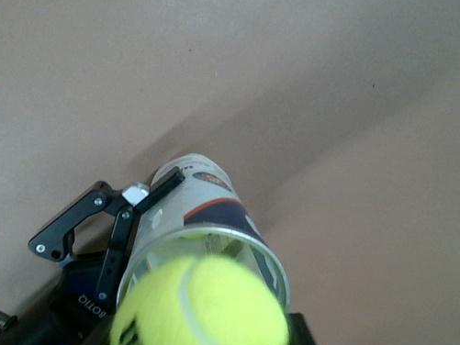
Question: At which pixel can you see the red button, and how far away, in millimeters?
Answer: not in frame

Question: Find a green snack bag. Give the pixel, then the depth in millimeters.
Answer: not in the image

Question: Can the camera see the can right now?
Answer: yes

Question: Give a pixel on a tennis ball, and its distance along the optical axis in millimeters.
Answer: x=198, y=339, 114 mm

